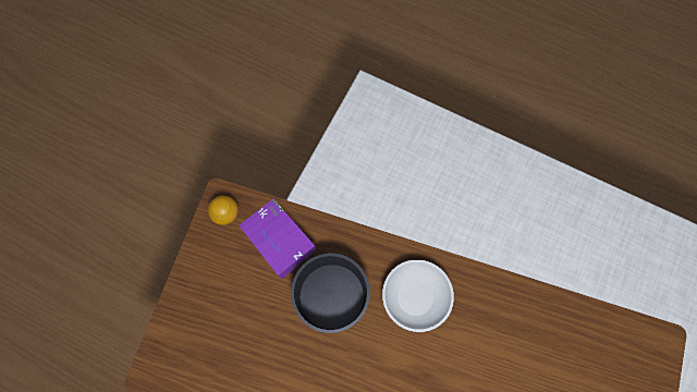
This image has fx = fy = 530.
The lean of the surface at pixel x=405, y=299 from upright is 90 deg.
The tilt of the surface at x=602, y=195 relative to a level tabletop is 0 deg.
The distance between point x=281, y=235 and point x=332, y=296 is 11 cm.
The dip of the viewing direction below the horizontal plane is 74 deg.
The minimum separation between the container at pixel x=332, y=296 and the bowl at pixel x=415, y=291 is 2 cm.
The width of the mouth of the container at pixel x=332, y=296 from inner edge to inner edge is 9 cm.
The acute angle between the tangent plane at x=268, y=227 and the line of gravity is 69 deg.
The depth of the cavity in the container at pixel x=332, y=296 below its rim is 6 cm.
